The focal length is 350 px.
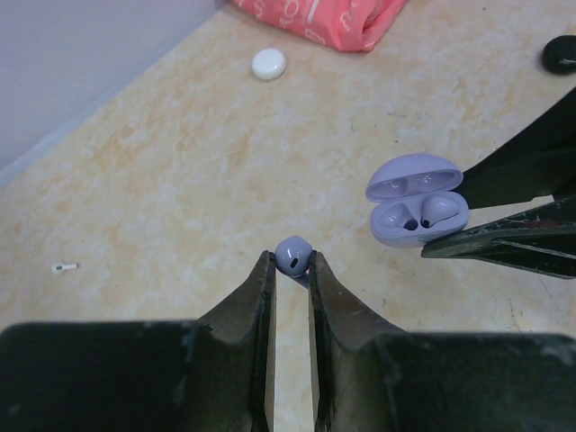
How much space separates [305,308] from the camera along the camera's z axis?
1.207ft

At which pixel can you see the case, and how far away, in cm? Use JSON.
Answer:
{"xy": [418, 201], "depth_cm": 17.8}

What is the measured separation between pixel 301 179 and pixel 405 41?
0.24m

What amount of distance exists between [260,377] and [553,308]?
35.6cm

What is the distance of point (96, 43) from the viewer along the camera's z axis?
1.681 ft

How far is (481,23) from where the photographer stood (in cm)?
46.0

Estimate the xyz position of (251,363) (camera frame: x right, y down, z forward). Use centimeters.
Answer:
(-0.7, 2.3, 5.6)

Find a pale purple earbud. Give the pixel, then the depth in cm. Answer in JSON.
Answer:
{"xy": [292, 256], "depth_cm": 13.7}

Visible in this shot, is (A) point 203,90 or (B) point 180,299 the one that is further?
(A) point 203,90

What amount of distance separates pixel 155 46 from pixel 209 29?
92 millimetres

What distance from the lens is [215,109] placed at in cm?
50.3

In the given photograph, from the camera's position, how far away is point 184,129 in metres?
0.50

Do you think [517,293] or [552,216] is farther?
[517,293]

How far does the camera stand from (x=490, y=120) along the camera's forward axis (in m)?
0.41

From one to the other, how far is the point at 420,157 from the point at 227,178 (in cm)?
31.7

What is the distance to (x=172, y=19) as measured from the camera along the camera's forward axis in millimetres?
559

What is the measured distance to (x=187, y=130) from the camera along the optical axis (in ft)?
1.64

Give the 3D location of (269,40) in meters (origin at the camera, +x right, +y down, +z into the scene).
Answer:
(-0.035, -0.268, 0.534)

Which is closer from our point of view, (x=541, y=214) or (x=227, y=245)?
(x=541, y=214)
